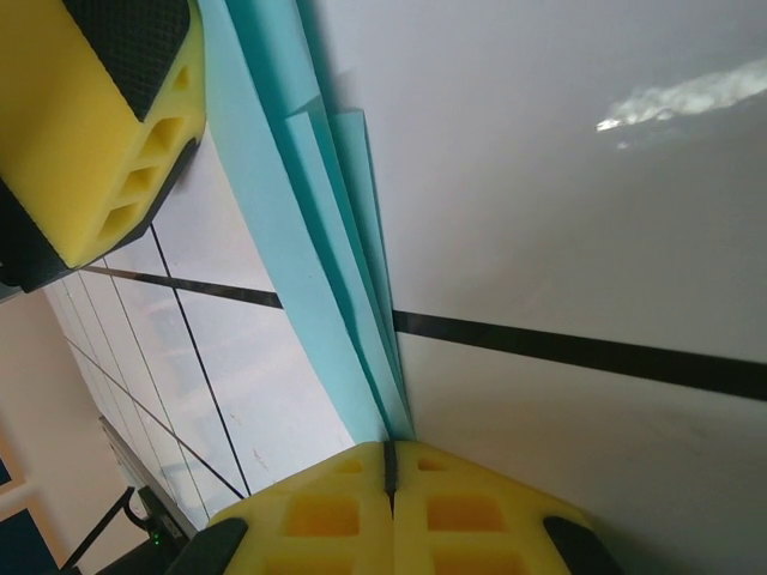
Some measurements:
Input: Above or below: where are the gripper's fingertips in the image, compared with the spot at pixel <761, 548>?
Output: above
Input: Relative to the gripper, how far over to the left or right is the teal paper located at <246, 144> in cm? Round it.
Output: 3 centimetres left
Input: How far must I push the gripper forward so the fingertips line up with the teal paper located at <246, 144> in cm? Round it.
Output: around 2 centimetres
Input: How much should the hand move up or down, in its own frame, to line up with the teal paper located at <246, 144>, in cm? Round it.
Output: 6 centimetres up
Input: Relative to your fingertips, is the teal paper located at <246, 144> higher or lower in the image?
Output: higher
